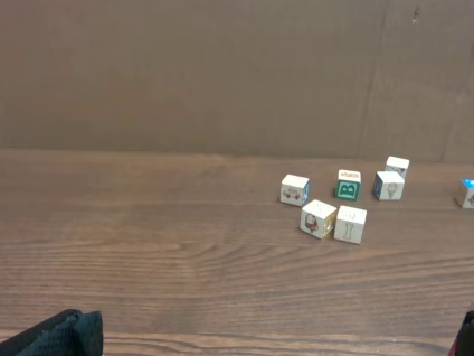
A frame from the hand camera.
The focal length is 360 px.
Is the gripper opening of 6cm too narrow to fit around the pale cube located at (x=350, y=216)? Format: JSON Answer: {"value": false}
What 3D move in camera directions (left/right, up/down, forward/back) takes the wooden cube located at (x=319, y=212) to the position of the pale cube located at (x=350, y=216)? Use cm. No need to be exact. Positive means right and up and forward. Format: JSON Answer: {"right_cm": 3, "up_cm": 0, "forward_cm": -1}
Is the wooden cube located at (x=319, y=212) too wide for a parallel gripper with a 2.1cm stroke? Format: JSON Answer: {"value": true}
